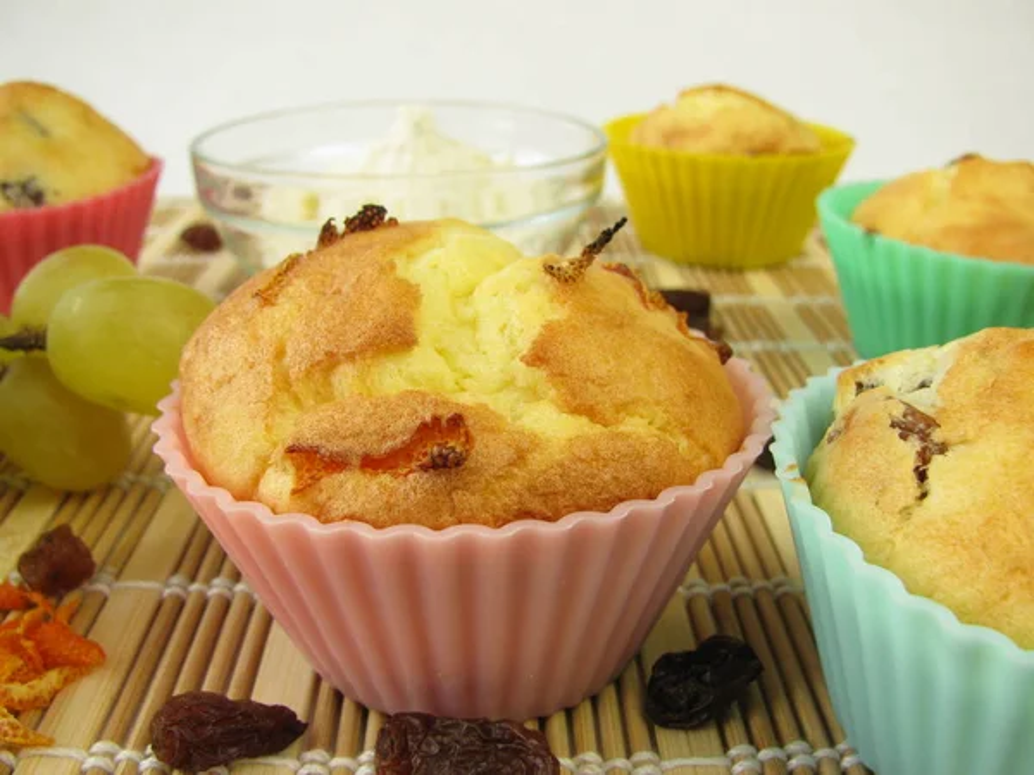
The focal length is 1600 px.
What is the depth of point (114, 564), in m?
0.227
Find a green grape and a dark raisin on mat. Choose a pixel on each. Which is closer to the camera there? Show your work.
Green grape: pixel (123, 338), depth ≈ 22.6 cm
Dark raisin on mat: pixel (219, 731), depth ≈ 18.8 cm
Comparison: 18.8 < 22.6
Closer to the camera: dark raisin on mat
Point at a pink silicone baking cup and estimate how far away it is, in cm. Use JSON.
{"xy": [469, 586], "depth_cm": 18.5}
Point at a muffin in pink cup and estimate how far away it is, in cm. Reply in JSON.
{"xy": [460, 462], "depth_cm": 18.3}
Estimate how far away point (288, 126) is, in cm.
33.7
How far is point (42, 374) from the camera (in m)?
0.235
